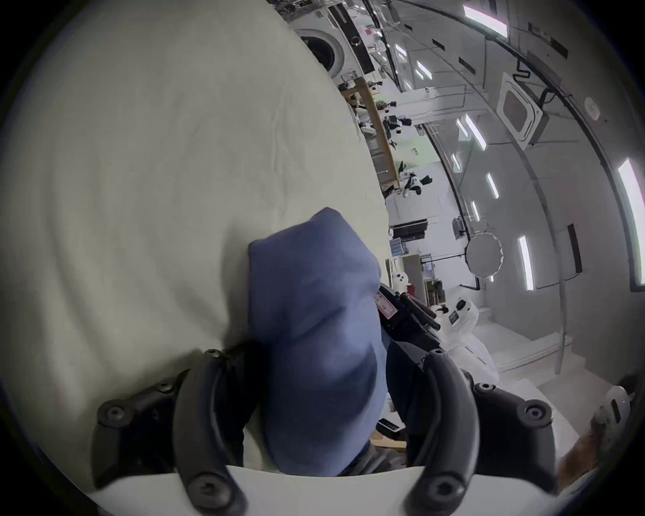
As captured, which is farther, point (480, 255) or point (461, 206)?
point (461, 206)

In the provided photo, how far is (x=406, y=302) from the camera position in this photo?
21.1 cm

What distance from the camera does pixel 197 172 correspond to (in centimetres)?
7.6

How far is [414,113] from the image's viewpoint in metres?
4.821

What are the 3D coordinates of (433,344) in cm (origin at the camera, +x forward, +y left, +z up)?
(17.5, -12.1, -9.5)

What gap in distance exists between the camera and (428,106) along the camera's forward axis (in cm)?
446.8

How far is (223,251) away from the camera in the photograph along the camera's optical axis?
0.291 feet

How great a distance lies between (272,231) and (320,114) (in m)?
0.296

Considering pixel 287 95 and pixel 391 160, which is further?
pixel 391 160

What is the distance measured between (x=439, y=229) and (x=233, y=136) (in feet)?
29.615

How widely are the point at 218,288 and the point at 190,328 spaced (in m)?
0.024

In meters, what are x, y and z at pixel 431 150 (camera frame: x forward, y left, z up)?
(4.169, -2.982, 2.967)

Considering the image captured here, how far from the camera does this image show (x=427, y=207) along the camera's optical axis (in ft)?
14.763

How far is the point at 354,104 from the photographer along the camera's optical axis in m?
4.303

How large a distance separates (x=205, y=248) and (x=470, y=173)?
31.612ft

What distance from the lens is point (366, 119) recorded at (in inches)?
171.17

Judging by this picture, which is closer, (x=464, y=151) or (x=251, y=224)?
(x=251, y=224)

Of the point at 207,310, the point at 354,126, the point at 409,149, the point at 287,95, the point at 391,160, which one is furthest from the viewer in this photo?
the point at 409,149

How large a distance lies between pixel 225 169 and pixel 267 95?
0.117 metres

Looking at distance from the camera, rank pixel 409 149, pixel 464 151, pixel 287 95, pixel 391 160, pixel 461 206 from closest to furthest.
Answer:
1. pixel 287 95
2. pixel 391 160
3. pixel 409 149
4. pixel 464 151
5. pixel 461 206

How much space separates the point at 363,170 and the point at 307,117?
1.349 feet

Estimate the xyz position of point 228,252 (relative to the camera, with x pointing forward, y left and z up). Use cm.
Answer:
(9.2, 4.9, 0.3)

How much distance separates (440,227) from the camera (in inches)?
290.63
